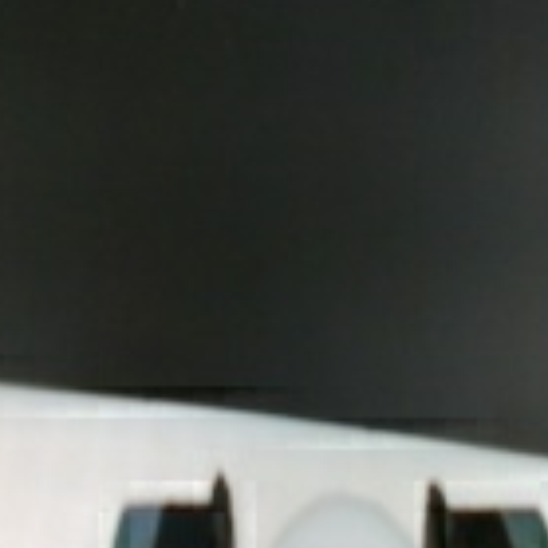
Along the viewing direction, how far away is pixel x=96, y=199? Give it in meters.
0.293

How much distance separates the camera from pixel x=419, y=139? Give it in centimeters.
28.0

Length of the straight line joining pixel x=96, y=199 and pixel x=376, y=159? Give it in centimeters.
13.0

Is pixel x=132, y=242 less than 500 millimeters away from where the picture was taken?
Yes

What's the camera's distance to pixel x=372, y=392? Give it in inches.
10.0

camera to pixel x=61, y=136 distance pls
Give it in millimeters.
303

